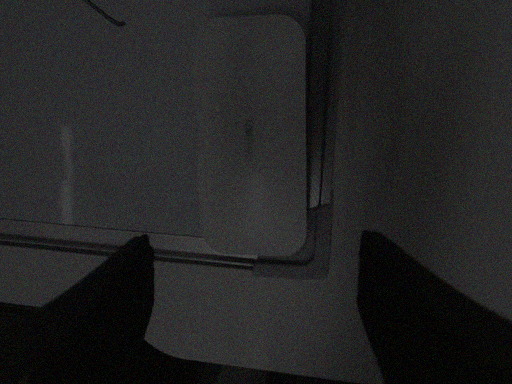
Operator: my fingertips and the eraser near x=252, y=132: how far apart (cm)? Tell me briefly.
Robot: Estimated at 14.5 cm.
